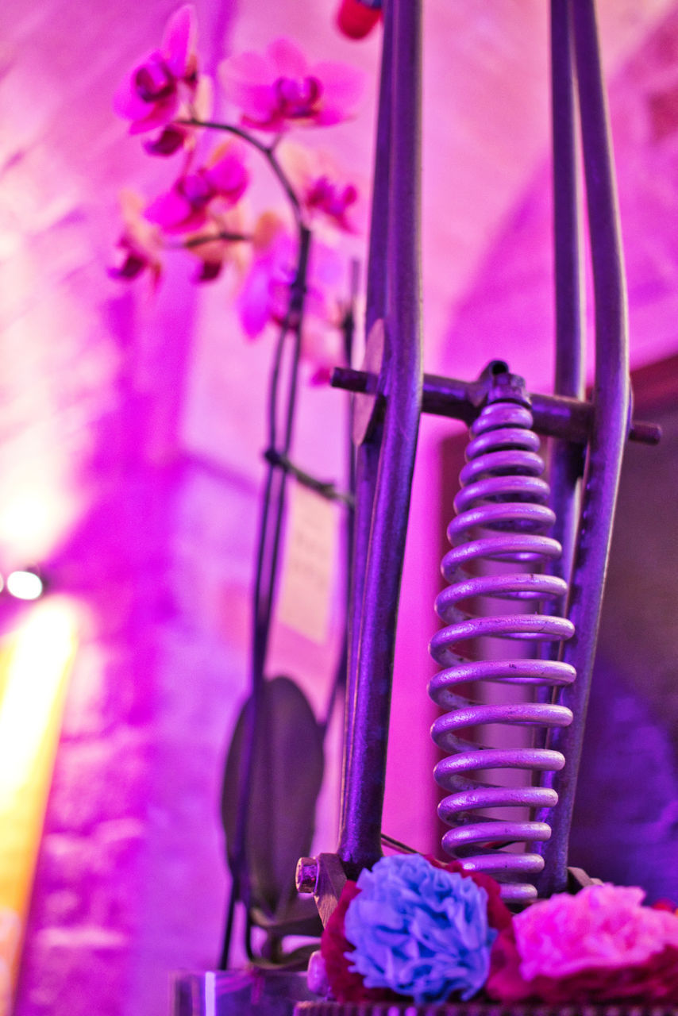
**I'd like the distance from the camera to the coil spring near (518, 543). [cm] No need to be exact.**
52 cm

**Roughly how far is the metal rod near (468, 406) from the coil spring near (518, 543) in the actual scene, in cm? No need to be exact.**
6 cm

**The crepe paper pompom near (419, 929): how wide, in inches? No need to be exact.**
2 in

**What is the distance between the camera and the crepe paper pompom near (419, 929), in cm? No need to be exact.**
47 cm

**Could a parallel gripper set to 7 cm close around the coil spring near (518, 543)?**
yes

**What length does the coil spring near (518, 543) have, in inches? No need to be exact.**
7 in

